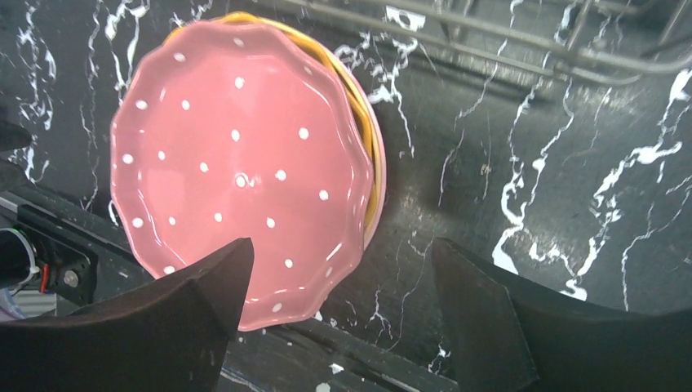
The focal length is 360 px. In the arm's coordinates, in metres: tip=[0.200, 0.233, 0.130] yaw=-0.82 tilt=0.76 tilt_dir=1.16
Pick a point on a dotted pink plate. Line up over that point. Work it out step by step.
Dotted pink plate: pixel (241, 162)
Spot straight below the gripper: (399, 197)
Offset right in the image ≈ -0.096 m
Offset up in the image ≈ 0.026 m
Image right, in the arm's axes = (cos(yaw), sin(yaw)) = (cos(-0.82), sin(-0.82)) = (0.682, -0.731)
Image up, in the arm's axes = (-sin(yaw), cos(yaw)) = (0.731, 0.682)
Move = offset right · image right + offset up · image up = -0.096 · (0.682, -0.731) + 0.026 · (0.731, 0.682) = (-0.046, 0.088) m
Goal = tip + move = (0.200, 0.233) + (-0.046, 0.088) = (0.154, 0.321) m
Length of the move = √((-0.046)² + 0.088²) = 0.099 m
Lined up before the move (within 0.02 m)? 0.099 ≥ 0.02, so no
